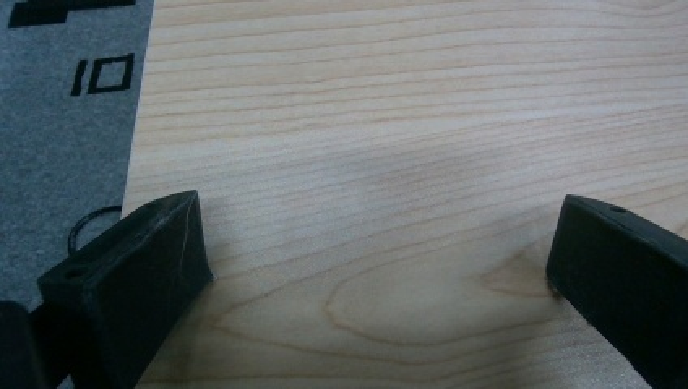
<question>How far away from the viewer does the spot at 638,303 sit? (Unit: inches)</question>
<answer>2.5 inches from the camera.</answer>
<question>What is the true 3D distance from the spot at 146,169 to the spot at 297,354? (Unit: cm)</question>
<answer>I'd say 7.2 centimetres.</answer>
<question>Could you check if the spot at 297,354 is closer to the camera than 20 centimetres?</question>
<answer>yes</answer>
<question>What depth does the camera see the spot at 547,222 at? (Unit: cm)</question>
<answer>Looks like 10.1 centimetres.</answer>
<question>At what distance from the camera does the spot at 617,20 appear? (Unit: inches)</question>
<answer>Looks like 5.3 inches.</answer>
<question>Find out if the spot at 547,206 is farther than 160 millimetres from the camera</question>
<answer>no</answer>
